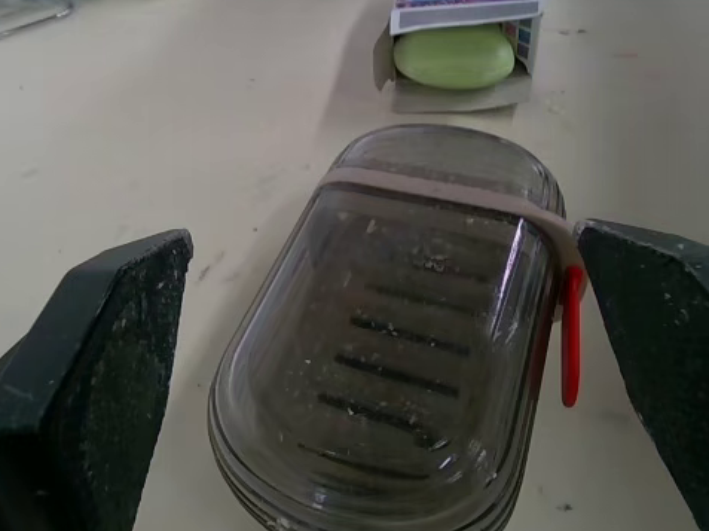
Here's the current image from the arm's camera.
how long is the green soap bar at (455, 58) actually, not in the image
Looks like 4.8 centimetres.
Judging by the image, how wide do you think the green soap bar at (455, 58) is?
The green soap bar at (455, 58): about 2.4 centimetres.
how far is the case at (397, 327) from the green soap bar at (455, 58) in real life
About 14.3 centimetres.
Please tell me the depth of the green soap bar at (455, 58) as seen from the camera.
23.1 centimetres, roughly.
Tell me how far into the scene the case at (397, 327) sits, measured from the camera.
Its depth is about 11.8 centimetres.
